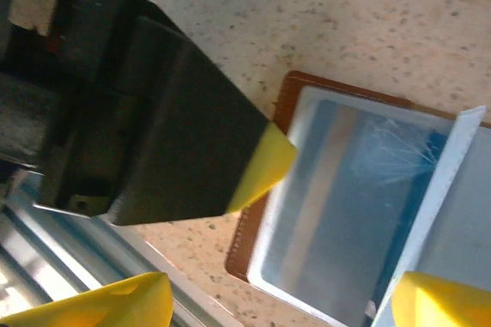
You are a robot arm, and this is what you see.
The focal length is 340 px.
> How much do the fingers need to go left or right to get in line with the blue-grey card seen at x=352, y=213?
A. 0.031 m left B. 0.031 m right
B. 0.031 m right
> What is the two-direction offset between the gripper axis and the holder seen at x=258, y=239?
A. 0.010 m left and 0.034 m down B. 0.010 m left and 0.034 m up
A. 0.010 m left and 0.034 m down
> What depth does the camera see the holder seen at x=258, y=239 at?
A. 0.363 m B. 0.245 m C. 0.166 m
C. 0.166 m
